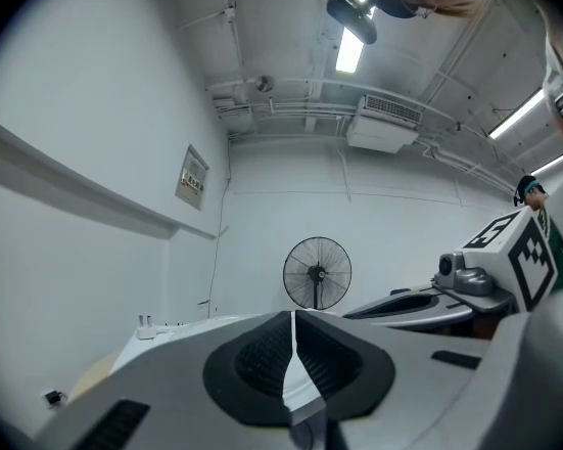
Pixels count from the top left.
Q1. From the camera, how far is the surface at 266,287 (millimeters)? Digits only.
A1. 1753

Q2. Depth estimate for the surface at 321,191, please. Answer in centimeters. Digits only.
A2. 204.1

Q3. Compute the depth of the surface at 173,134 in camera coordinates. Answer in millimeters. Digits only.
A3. 1033

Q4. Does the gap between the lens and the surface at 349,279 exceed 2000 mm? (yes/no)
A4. No

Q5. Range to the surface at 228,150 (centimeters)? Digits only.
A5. 222.7

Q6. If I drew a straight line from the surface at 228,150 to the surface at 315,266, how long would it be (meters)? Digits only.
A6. 2.093

